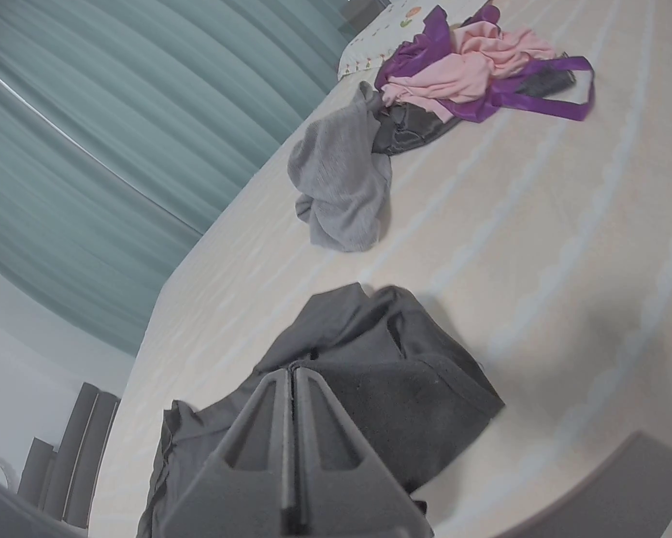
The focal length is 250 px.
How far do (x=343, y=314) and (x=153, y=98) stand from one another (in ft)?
5.104

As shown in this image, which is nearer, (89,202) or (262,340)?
(262,340)

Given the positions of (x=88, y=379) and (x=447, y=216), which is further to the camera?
(x=88, y=379)

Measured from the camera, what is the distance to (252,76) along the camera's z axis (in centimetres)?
107.6

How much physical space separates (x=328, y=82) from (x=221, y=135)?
70.3 cm

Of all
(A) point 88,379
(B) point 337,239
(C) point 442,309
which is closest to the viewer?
(C) point 442,309

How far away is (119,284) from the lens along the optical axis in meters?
1.496

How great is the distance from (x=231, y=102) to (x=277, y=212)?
1036mm

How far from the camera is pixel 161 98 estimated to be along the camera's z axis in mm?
964

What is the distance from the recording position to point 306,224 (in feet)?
1.498

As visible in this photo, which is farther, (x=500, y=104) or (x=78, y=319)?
(x=78, y=319)

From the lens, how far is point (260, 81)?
1.109 metres

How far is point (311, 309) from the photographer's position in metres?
0.285

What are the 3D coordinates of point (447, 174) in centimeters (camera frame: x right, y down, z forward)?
(14.0, -11.2, 28.8)

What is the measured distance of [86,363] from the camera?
1.495 metres

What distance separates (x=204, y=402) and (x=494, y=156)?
53.7 centimetres

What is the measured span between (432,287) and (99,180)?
6.008ft

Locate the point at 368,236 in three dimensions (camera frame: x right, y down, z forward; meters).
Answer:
(0.038, -0.038, 0.294)

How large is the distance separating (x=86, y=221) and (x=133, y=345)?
1.332 metres

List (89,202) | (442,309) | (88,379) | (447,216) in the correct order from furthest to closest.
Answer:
(88,379) > (89,202) > (447,216) > (442,309)

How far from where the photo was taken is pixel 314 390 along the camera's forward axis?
0.263 ft

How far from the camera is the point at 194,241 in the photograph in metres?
1.517

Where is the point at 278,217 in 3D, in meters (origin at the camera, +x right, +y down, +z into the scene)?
(-0.134, -0.120, 0.567)
